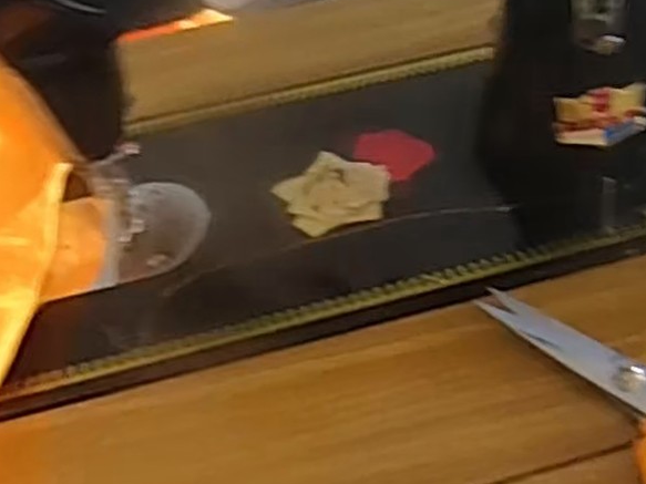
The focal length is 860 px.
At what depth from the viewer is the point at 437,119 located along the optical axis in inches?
22.20

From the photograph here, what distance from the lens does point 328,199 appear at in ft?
1.473

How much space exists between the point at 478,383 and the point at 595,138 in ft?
0.417

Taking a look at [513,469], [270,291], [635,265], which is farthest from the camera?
[270,291]

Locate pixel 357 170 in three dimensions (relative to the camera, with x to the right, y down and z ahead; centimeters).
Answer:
(2.0, -3.7, 45.7)

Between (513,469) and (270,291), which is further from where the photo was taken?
(270,291)

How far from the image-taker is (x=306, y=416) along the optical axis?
374 millimetres

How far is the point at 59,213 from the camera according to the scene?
1.561 ft

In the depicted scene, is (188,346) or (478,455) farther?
(188,346)

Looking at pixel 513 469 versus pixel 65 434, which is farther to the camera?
pixel 65 434

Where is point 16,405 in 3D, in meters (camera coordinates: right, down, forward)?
(-0.126, 0.072, 0.415)

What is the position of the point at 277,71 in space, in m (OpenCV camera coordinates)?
(-0.023, -0.103, 0.548)

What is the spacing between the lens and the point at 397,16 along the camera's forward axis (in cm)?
54.3

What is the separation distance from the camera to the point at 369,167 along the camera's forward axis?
1.495 feet

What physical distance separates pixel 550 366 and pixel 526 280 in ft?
0.156

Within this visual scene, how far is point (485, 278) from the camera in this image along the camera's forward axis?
390 mm

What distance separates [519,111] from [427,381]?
5.36 inches

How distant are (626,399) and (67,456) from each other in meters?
0.234

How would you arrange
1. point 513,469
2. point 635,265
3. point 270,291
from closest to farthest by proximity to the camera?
point 513,469 → point 635,265 → point 270,291

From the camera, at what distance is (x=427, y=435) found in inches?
13.94

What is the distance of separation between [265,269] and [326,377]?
0.210 meters

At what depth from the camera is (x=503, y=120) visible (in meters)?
0.416

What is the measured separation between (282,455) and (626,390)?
144mm
